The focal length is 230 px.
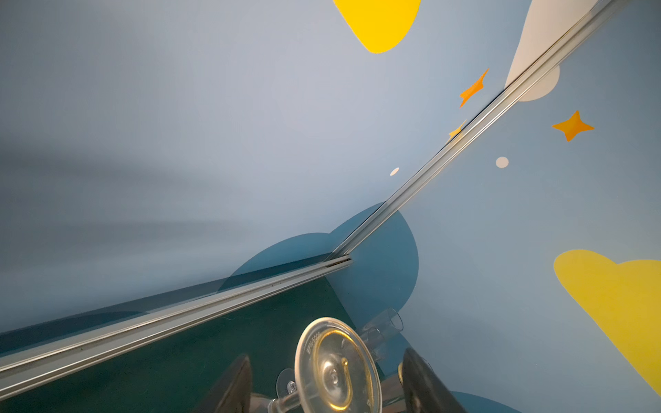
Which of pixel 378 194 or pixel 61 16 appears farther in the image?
pixel 378 194

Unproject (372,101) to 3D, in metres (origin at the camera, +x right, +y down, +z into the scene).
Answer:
(0.053, -0.132, 0.264)

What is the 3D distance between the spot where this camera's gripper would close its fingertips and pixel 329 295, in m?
0.661

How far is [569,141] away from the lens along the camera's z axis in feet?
1.610

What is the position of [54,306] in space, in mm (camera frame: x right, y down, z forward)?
(-289, 80, 245)

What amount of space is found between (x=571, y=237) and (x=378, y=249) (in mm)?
438

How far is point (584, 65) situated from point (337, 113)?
58.6 cm

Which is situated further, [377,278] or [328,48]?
[377,278]

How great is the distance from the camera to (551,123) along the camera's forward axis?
503 mm

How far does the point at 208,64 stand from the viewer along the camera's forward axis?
0.145 meters

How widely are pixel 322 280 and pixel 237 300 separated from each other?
13.85 inches

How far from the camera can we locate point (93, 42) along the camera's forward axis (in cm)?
11.1

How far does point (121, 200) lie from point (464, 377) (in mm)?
814

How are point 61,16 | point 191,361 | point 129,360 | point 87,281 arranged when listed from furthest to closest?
point 191,361, point 129,360, point 87,281, point 61,16

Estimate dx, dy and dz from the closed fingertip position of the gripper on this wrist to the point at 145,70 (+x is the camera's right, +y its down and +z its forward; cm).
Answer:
(-10.1, -13.2, 3.5)

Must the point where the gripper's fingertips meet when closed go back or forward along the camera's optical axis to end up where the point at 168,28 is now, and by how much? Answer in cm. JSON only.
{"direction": "forward", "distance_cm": 2.6}

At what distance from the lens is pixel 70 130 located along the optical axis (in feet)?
0.438

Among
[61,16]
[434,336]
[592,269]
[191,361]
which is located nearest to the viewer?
[61,16]

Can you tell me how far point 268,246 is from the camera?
0.453 meters

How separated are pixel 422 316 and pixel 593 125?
0.554 meters

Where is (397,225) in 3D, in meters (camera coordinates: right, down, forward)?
(0.216, 0.004, 0.695)

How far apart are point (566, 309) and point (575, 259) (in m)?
0.107

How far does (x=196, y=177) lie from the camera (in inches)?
8.35

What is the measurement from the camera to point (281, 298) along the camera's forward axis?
1.945 ft

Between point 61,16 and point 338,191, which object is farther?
point 338,191

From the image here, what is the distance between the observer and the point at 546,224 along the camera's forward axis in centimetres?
52.2

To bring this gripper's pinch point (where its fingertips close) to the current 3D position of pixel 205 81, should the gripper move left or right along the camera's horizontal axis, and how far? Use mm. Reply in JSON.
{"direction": "left", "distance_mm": 79}
